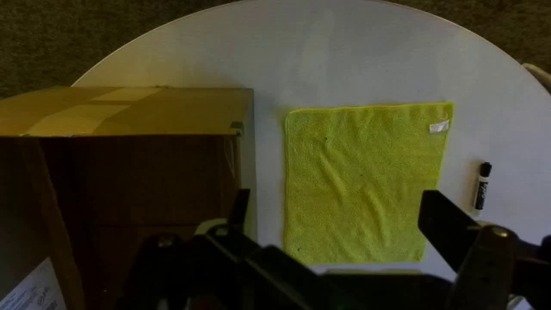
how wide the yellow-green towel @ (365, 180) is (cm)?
Maybe 31.0 cm.
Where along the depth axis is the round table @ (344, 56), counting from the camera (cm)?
Approximately 54.8 cm.
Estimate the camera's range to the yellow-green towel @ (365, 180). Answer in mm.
640 mm.
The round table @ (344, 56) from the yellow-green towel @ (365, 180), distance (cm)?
Just about 24.9 cm.
